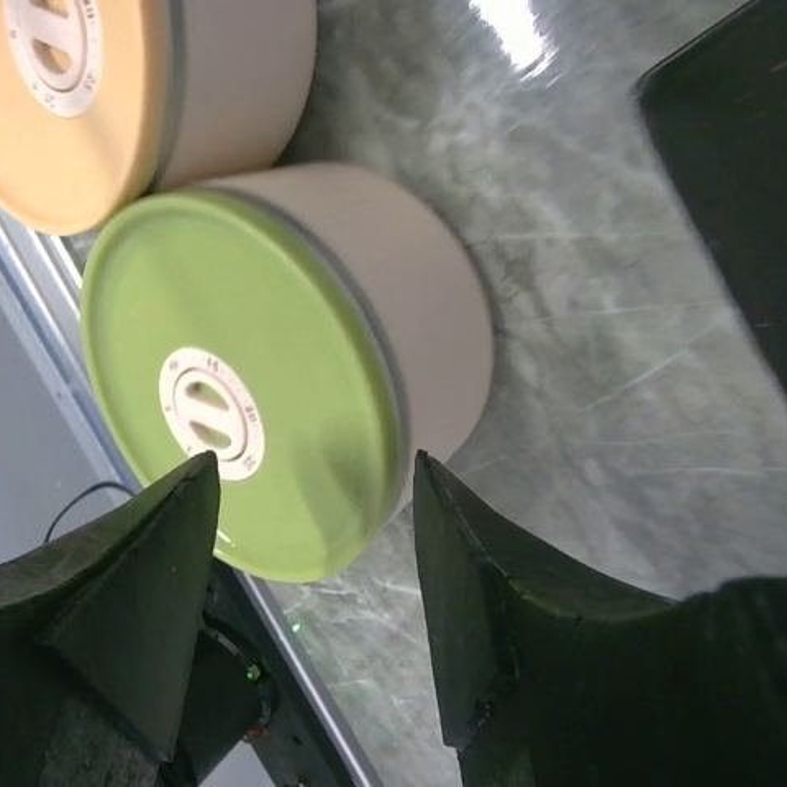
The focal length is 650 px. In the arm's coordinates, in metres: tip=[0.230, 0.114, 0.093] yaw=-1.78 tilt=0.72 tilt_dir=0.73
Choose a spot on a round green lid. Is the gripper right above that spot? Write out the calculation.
Round green lid: pixel (230, 348)
Going straight down, the gripper lands at: (347, 443)
Error right in the picture ≈ -0.038 m
Error up in the picture ≈ 0.016 m
Picture right, in the arm's axes = (cos(yaw), sin(yaw)) = (cos(-1.78), sin(-1.78)) = (-0.208, -0.978)
Picture up, in the arm's axes = (-sin(yaw), cos(yaw)) = (0.978, -0.208)
Move = error right × picture right + error up × picture up = -0.038 × (-0.208, -0.978) + 0.016 × (0.978, -0.208) = (0.024, 0.034) m
New position = tip + move = (0.230, 0.114) + (0.024, 0.034) = (0.254, 0.148) m
Length of the move = √(0.024² + 0.034²) = 0.042 m
Lined up (within 0.02 m)? 0.042 ≥ 0.02, so no
